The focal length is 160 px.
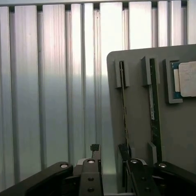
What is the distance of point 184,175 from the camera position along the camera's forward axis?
3.42 inches

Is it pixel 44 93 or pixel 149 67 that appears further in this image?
pixel 44 93

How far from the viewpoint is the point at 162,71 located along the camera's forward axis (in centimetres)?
20.9

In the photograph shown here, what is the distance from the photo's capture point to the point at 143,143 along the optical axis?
21.1 cm

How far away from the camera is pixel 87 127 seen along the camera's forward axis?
22.4cm

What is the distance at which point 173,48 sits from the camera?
210 mm

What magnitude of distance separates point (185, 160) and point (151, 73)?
0.126 m

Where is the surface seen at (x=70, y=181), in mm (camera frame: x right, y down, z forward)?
(-16, 50, 95)

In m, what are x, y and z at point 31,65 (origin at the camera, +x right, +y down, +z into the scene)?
(-0.094, -0.046, 0.228)

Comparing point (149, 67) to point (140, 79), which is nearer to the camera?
point (149, 67)

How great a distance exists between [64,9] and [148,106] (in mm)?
179

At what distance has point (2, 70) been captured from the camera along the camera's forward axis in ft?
0.756

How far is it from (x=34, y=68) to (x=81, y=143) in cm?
12.5

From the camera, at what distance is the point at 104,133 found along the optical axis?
22.2 centimetres

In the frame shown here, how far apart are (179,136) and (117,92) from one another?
0.330 feet

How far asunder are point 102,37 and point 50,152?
17.7 centimetres

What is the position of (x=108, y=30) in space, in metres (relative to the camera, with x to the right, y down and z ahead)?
(0.014, -0.093, 0.222)

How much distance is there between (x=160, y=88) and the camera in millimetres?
210

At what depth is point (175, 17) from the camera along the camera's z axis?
0.713 feet

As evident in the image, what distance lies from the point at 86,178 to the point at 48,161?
164 mm
